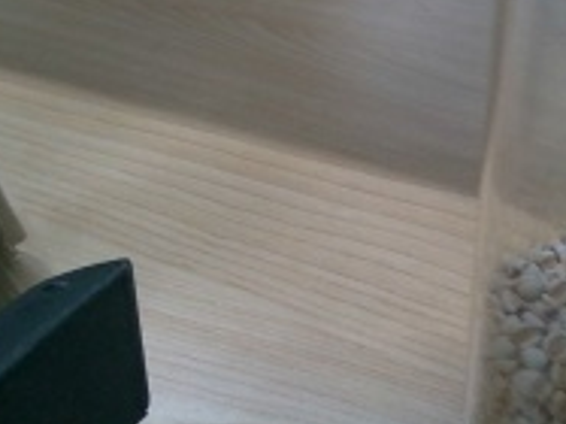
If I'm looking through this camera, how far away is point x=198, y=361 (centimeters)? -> 22.2 cm
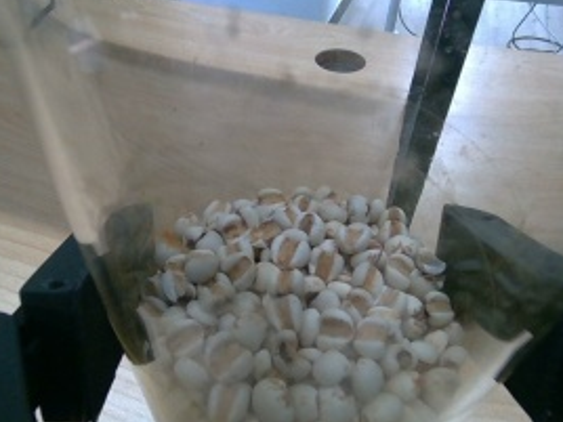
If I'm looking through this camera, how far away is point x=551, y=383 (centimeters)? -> 7.6 cm
